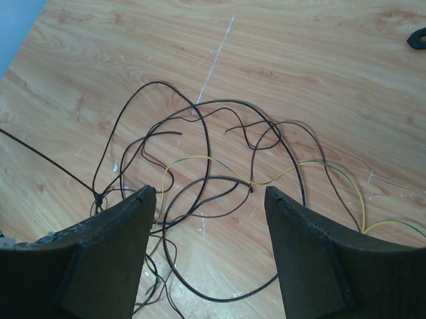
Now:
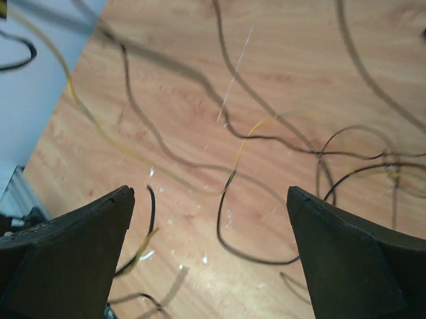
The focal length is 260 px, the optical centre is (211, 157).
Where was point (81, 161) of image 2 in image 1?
[30, 150]
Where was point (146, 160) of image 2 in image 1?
[110, 153]
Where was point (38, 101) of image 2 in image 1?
out of view
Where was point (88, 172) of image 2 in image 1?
[38, 164]
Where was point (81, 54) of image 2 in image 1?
[33, 27]
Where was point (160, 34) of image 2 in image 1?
[130, 13]
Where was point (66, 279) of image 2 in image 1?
on the gripper
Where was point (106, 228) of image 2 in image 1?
on the gripper
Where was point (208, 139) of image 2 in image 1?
[181, 134]
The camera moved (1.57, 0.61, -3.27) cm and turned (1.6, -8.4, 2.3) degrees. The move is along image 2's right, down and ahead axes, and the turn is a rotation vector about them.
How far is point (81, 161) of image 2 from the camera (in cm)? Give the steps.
In image 1: (30, 150)
Lens distortion: small
Without the rotation = (30, 150) rotated by (-1.6, 8.4, -2.3) degrees = (82, 163)
Parallax in y = 163 − 161 = 2 px, too small to triangulate
Estimated depth ≈ 58.8 cm
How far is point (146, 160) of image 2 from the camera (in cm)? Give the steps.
In image 1: (110, 153)
Lens distortion: small
Without the rotation = (110, 153) rotated by (-1.6, 8.4, -2.3) degrees = (152, 163)
Parallax in x = 152 − 146 = 6 px, too small to triangulate
Estimated depth ≈ 46.9 cm
